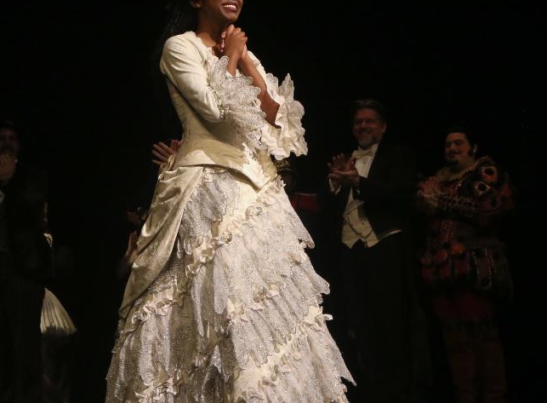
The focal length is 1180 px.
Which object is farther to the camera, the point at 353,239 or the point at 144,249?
the point at 353,239

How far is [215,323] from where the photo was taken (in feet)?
10.6

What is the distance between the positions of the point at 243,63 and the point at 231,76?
6.2 inches

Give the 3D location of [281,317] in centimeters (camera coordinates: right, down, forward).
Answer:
(2, 32, 329)

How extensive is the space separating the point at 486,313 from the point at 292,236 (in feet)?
5.94

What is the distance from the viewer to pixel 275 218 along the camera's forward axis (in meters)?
3.39

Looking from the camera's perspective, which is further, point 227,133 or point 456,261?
point 456,261

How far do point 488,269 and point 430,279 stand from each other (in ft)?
0.82

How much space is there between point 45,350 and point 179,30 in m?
2.20

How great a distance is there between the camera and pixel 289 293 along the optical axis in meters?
3.33

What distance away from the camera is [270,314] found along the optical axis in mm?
3275

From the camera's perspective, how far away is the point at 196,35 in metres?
3.55

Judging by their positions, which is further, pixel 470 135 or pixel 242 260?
pixel 470 135

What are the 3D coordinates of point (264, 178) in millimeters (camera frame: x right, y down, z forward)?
(-27, -67, 3438)

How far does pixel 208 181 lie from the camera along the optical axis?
3.37m

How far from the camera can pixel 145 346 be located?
10.9 ft

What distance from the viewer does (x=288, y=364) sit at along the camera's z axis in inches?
128

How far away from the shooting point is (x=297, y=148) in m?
3.57

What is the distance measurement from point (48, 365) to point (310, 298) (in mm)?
2276

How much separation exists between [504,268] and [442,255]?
0.26 meters

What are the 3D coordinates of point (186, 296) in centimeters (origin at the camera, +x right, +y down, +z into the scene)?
(-25, 27, 332)
